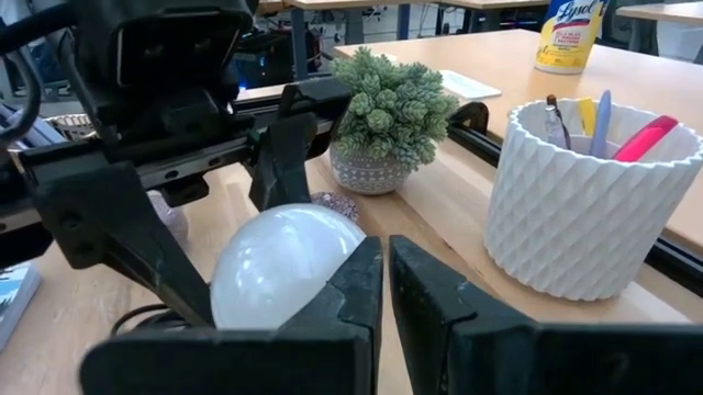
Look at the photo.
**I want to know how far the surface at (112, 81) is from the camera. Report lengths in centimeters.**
14.2 cm, roughly.

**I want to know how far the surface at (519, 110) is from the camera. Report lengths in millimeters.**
272 mm or so.

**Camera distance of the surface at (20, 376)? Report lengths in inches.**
I'd say 8.8 in.

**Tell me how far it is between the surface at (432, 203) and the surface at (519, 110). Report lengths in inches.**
Approximately 5.2 in.

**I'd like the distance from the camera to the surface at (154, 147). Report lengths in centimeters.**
About 15.9 cm from the camera.

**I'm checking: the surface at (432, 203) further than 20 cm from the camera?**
yes

